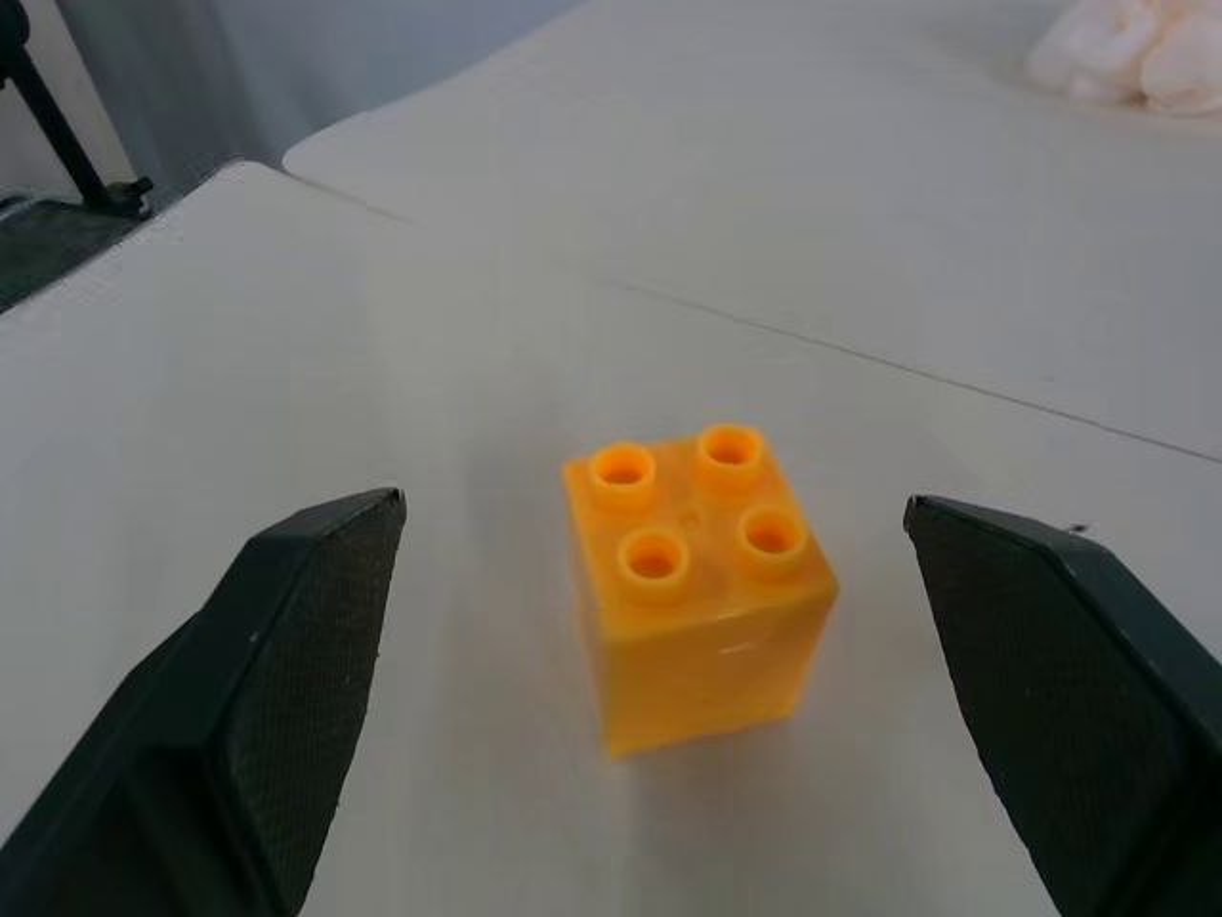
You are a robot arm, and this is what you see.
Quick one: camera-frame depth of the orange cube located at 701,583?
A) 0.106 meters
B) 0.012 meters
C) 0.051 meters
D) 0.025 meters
A
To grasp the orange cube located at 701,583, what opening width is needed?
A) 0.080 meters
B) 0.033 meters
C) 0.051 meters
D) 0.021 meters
B
